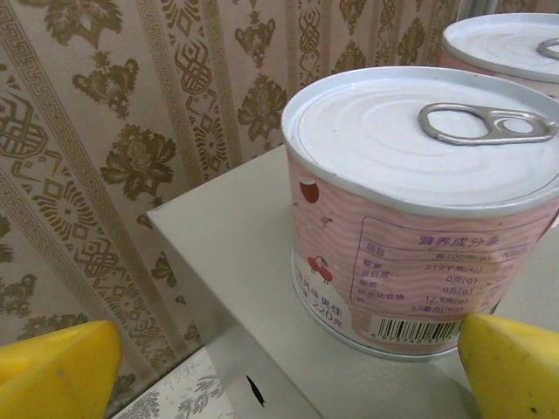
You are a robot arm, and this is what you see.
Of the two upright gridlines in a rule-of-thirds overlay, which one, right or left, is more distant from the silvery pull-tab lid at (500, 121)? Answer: Left.
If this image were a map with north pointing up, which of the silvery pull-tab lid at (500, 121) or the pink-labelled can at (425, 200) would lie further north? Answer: The silvery pull-tab lid.
